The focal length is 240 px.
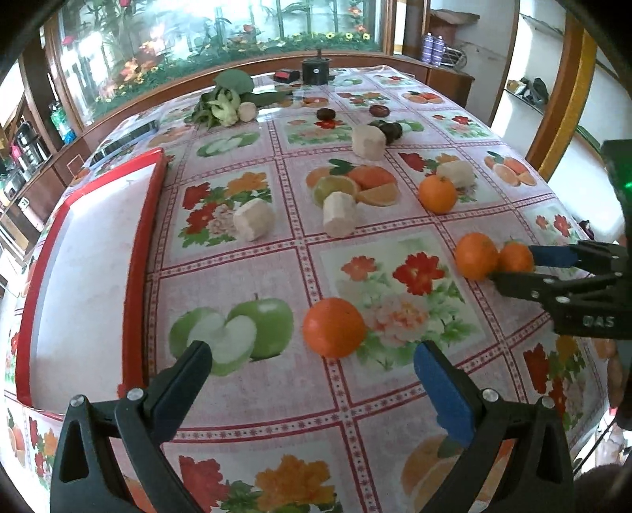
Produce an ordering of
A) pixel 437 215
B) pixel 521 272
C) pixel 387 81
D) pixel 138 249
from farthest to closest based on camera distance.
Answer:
pixel 387 81 > pixel 437 215 > pixel 138 249 > pixel 521 272

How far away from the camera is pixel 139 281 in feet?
0.484

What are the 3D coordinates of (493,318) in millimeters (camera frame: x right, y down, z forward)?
(134, 35, 141)

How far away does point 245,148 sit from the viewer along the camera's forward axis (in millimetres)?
260

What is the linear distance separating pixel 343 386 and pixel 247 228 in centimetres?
12.3

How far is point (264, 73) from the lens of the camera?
0.890 meters

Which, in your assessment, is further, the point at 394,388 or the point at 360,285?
the point at 360,285

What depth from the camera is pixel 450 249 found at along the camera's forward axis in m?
0.176

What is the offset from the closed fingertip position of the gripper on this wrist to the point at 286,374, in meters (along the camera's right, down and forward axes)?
(-0.015, 0.025, 0.002)

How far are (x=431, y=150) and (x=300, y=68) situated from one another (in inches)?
44.17

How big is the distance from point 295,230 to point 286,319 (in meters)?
0.074

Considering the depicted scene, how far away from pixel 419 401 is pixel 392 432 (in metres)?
0.024

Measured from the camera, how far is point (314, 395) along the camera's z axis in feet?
0.410

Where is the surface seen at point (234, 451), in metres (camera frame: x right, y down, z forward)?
(-0.044, 0.102, 0.105)

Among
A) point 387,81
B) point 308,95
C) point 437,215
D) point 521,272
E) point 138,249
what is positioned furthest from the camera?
point 387,81

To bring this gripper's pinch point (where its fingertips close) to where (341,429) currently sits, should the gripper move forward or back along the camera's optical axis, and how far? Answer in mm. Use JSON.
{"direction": "back", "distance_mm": 18}

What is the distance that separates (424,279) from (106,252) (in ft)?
0.967

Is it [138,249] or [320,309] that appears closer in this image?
[320,309]

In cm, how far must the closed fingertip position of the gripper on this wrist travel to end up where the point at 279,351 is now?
2.5

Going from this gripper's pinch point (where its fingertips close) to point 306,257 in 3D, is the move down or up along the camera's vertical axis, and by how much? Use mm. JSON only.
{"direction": "up", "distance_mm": 45}

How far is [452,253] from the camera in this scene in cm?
17.4

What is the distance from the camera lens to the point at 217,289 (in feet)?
0.533

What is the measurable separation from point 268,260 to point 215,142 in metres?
0.220

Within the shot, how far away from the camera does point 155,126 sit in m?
0.342

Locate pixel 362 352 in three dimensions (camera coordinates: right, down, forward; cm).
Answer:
(3.0, 4.8, 13.8)

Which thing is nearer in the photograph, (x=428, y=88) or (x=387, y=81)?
(x=428, y=88)

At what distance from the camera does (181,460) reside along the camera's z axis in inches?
3.86
